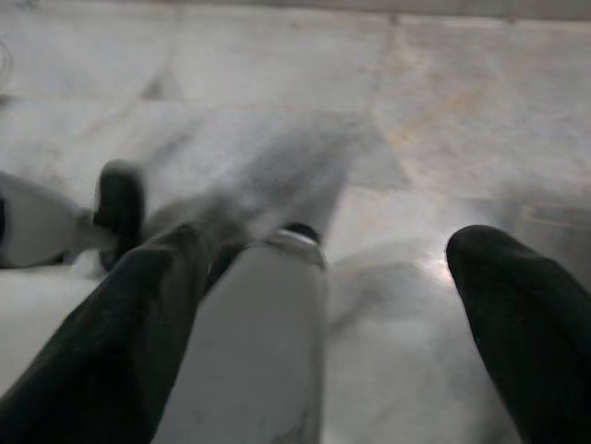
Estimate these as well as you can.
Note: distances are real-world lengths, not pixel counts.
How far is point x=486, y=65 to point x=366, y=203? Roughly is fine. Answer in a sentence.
The segment joining point x=486, y=65 and point x=366, y=203 has a length of 11 inches.
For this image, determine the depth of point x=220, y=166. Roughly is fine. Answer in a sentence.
Looking through the camera, point x=220, y=166 is about 24 inches away.
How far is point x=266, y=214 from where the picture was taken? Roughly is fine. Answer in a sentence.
The scene depth at point x=266, y=214 is 24 inches.
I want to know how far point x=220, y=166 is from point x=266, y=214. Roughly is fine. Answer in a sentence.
In the real scene, point x=220, y=166 and point x=266, y=214 are separated by 4 inches, point to point.
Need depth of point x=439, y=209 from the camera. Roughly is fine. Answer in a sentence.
The camera's distance to point x=439, y=209 comes out to 23 inches.
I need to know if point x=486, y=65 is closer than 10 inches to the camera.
No.
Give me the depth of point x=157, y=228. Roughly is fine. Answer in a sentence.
From the viewpoint of this photo, point x=157, y=228 is 24 inches away.
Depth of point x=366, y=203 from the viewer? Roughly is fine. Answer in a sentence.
Seen from the camera, point x=366, y=203 lies at a depth of 23 inches.
